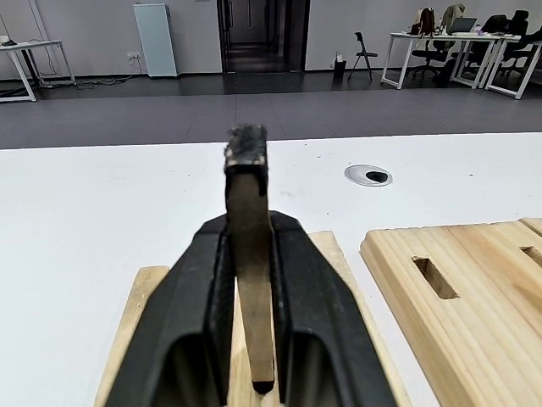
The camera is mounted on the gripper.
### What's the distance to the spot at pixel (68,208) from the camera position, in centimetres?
Around 28 centimetres

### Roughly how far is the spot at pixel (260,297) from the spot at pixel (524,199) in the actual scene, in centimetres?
Around 36 centimetres

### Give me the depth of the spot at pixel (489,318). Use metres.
Around 0.14 metres

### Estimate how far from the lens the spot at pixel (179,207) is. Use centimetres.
Around 28 centimetres

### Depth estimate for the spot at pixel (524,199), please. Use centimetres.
Around 29 centimetres

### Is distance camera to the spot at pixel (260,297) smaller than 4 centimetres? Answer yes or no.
No

